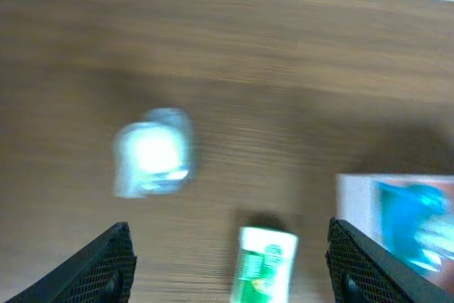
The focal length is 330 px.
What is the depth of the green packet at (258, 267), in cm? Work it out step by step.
True span ≈ 6.1 cm
Endpoints: (237, 264), (291, 272)
Span in pixels = √((291 - 237)² + (272 - 264)²) = 55 px
Depth = focal length × true span / span in pixels = 330 × 6.1 / 55 = 36.6 cm
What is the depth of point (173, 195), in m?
0.40
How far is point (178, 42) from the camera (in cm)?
43.5
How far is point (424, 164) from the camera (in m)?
0.42
